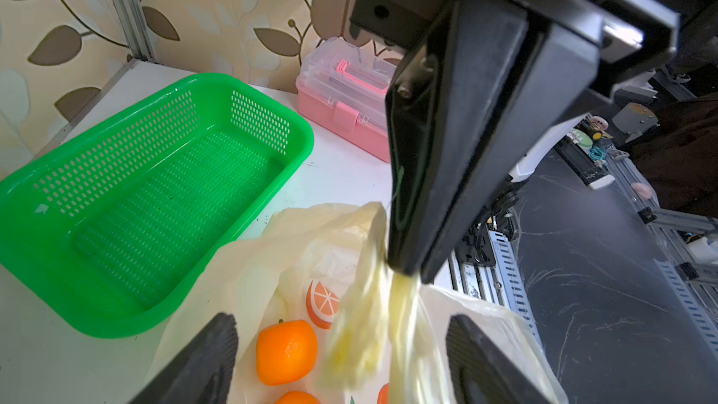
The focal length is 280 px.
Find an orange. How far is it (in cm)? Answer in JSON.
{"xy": [287, 342], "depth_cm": 33.1}
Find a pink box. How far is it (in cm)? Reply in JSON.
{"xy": [343, 79], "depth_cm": 55.8}
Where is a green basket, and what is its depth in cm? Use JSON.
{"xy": [106, 224], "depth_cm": 42.1}
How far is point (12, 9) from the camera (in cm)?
42.0
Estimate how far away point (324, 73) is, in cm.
56.9
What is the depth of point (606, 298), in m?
0.510
